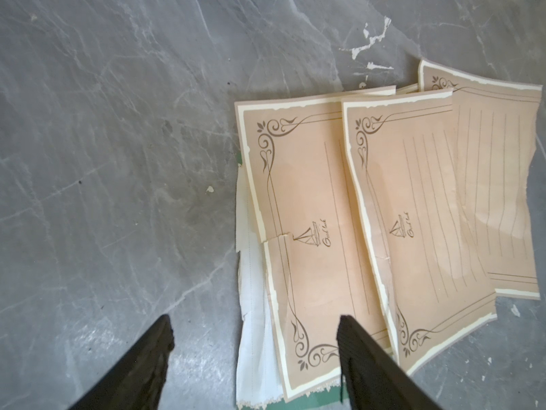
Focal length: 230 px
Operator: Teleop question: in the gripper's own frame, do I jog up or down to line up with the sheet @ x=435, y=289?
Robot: down
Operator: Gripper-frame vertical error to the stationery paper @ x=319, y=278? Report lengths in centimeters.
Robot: down by 3.2 centimetres
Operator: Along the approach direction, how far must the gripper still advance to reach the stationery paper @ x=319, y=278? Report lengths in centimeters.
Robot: 5.8 centimetres
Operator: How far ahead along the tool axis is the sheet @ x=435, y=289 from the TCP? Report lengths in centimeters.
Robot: 6.8 centimetres
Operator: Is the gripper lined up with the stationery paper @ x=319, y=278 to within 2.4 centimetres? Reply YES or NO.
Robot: NO
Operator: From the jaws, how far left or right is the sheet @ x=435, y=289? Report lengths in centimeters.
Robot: right by 14.5 centimetres
